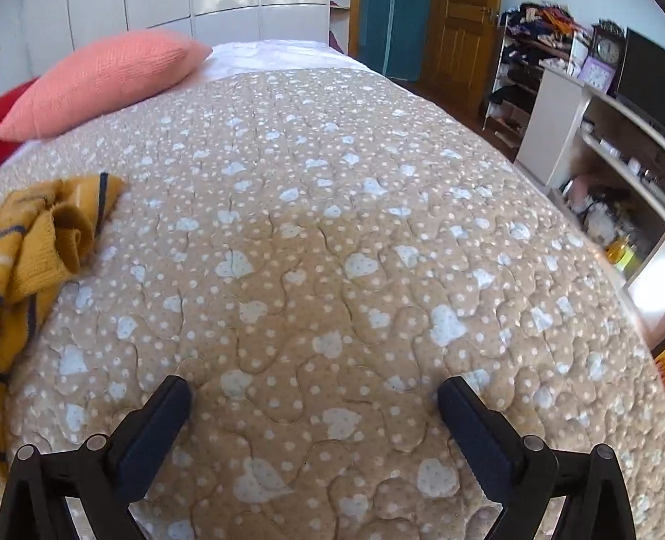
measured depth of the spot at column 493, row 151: 23.5cm.
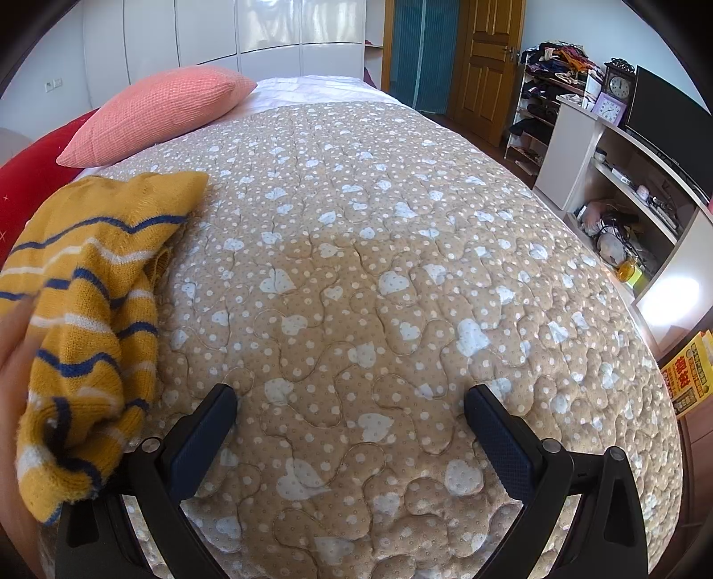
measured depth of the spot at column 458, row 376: 10.2cm.
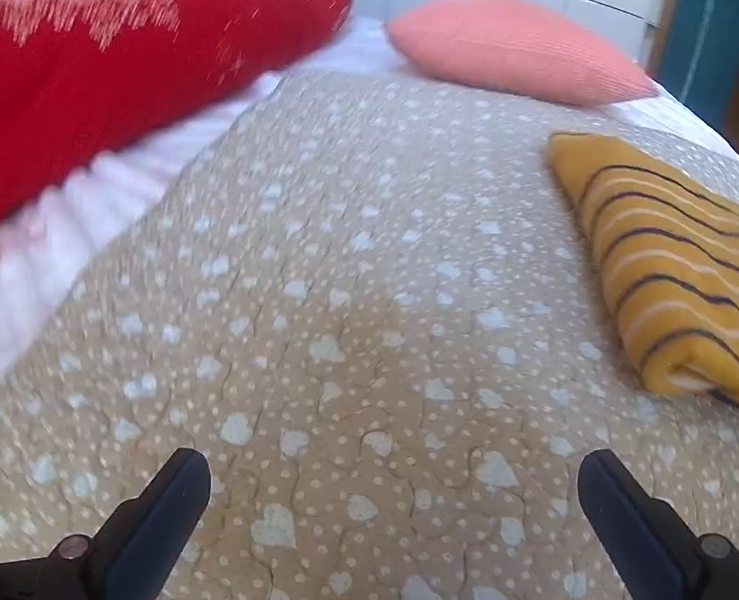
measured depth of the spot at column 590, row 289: 26.1cm.
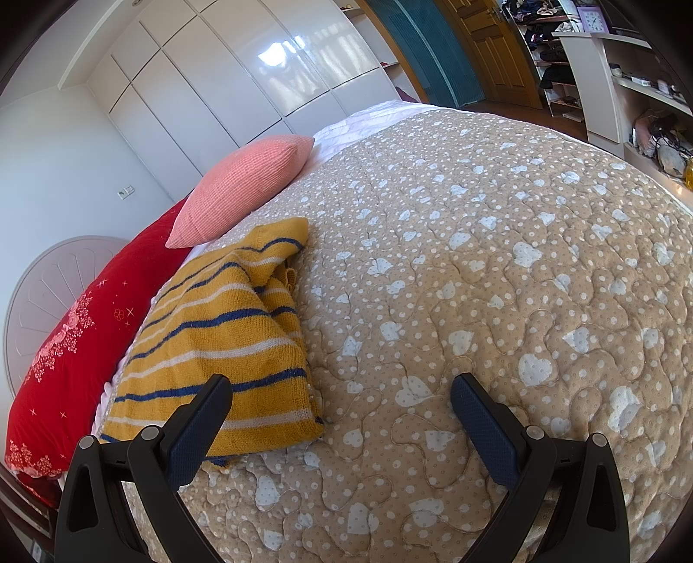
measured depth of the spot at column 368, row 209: 24.9cm.
